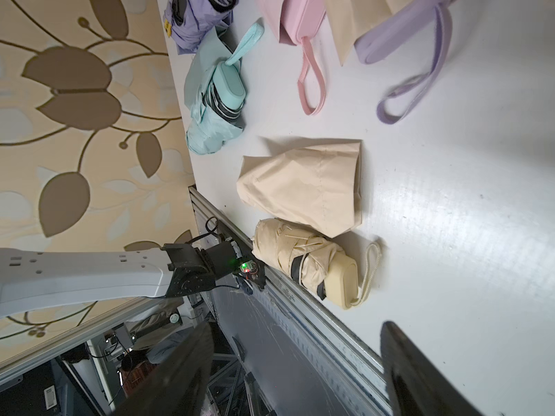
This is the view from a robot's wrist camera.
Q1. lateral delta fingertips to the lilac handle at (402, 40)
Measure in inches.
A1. 2.4 to the right

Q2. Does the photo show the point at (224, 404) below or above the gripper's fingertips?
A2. below

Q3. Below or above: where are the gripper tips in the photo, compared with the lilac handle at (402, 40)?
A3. below

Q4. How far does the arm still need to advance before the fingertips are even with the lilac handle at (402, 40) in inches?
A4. 3.8

